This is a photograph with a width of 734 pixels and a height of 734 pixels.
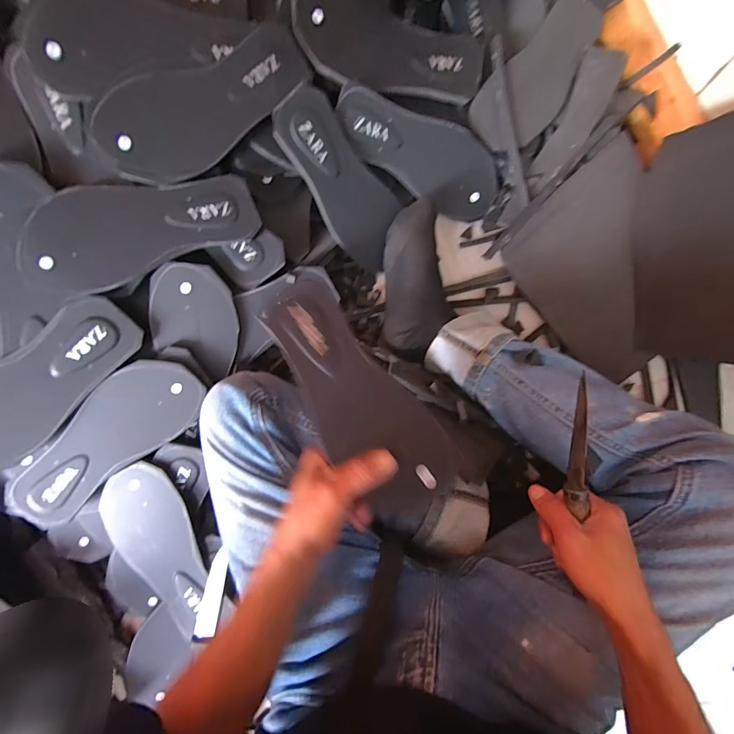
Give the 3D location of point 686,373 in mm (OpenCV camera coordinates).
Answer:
(441, 9, 493)

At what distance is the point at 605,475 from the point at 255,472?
0.377 metres

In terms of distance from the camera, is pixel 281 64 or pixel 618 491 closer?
pixel 618 491

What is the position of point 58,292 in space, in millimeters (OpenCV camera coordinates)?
(-335, -81, 388)

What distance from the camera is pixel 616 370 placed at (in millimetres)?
495

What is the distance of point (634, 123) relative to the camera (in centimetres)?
53.4

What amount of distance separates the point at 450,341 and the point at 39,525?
554 millimetres

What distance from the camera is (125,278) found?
1.353 feet

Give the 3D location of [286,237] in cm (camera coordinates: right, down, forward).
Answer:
(-11.4, -18.2, 50.3)

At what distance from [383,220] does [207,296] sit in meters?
0.264

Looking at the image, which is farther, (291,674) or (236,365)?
(236,365)

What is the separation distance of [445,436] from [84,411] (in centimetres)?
43.9

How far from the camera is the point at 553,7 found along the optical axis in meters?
0.503

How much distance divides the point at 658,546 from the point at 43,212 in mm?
691

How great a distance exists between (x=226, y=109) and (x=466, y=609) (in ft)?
2.014

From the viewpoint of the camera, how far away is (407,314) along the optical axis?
0.480m

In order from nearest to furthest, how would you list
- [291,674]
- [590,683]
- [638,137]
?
[590,683], [291,674], [638,137]

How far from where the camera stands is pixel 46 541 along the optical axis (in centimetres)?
47.8

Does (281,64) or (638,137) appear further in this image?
(638,137)

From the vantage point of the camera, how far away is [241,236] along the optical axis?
44.7 centimetres

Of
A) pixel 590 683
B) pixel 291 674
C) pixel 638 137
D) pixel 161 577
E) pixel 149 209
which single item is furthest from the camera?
pixel 638 137

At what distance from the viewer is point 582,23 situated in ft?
1.631

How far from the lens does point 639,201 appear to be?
462 mm
